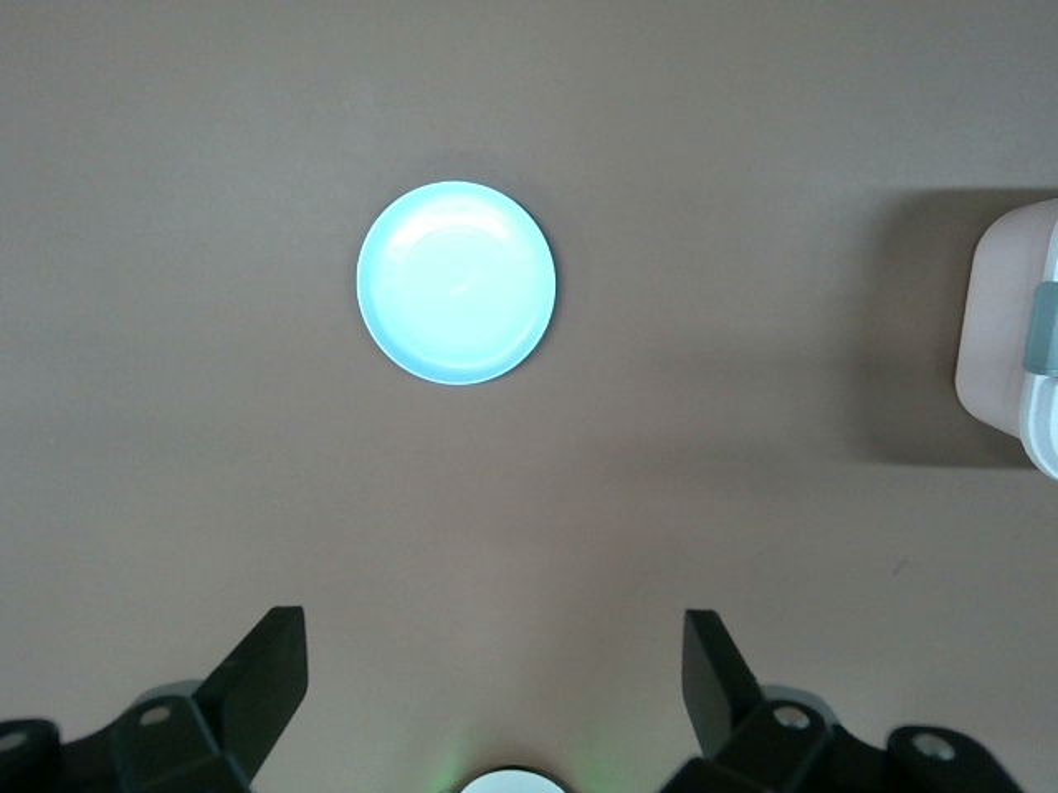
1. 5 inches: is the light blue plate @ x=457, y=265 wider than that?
Yes
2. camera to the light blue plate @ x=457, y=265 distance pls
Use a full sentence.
The light blue plate @ x=457, y=265 is at a depth of 23.5 inches.
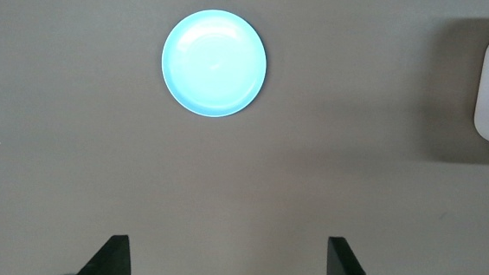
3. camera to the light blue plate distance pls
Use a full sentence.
The light blue plate is at a depth of 23.5 inches.
